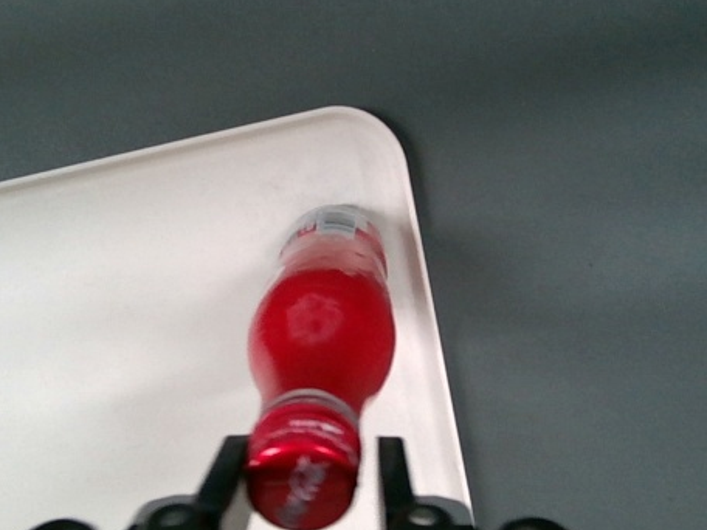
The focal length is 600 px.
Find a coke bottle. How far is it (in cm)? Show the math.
Location: (318, 351)
Opposite edges: (252, 369), (389, 372)
Size in the image = √((389 − 252)² + (372 − 369)²) = 137 px
Physical size ≈ 4.3 cm
Depth = focal length × physical size ÷ size in the image = 600 × 4.3 ÷ 137 = 18.8 cm
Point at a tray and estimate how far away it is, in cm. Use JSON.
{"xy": [41, 344], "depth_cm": 33.6}
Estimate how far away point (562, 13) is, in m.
0.28
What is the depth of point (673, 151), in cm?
29.1
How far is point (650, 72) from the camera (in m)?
0.29
